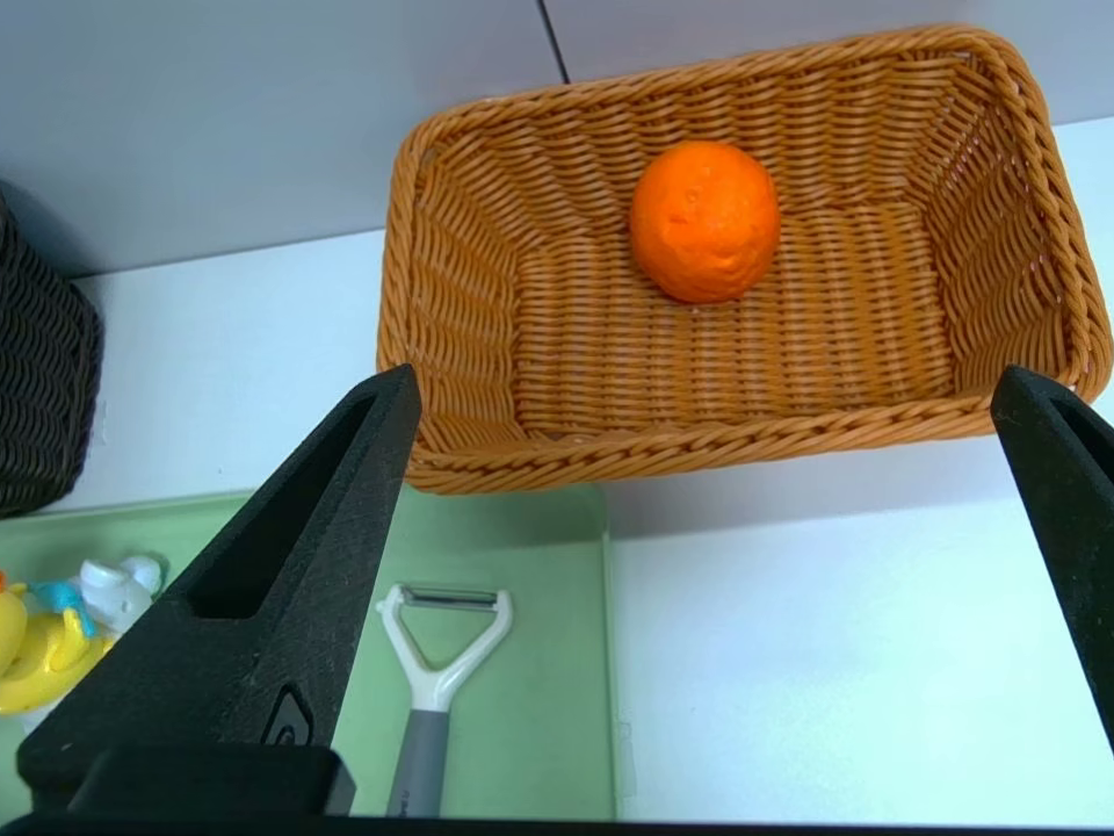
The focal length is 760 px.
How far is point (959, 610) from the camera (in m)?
0.339
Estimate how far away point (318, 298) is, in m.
0.467
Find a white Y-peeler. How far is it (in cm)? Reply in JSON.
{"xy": [433, 683], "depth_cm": 35.0}
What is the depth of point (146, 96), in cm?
36.7
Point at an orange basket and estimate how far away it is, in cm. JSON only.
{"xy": [593, 381], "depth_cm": 39.2}
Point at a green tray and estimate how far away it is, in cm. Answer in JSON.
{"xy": [521, 541], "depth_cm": 38.2}
